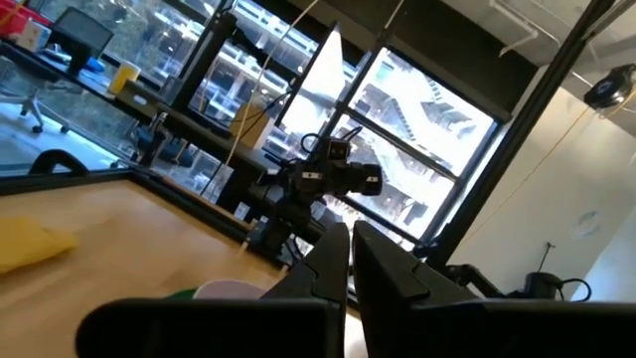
How far must the arm move sideways so the gripper is aligned with the yellow cloth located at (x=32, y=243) (mm)? Format: JSON Count left as positive.
Answer: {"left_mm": 332}
To aim straight at the yellow cloth, how far up or down in the tool frame should the gripper travel (mm)? Format: JSON Positive means down.
Answer: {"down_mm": 129}
How far must you still advance to be level with the yellow cloth (mm)? Format: JSON
Answer: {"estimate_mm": 212}
